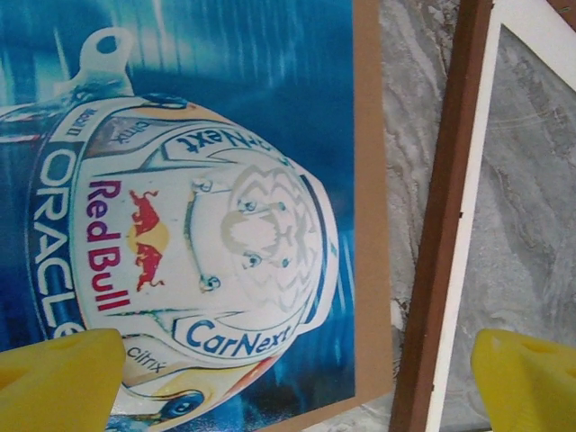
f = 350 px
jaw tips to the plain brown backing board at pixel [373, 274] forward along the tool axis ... 105 millimetres
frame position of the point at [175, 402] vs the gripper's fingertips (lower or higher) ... Lower
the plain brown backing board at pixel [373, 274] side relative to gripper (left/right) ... Right
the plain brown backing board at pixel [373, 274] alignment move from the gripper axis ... Right by 45 millimetres / down by 49 millimetres
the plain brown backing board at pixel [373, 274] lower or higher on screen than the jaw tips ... Higher
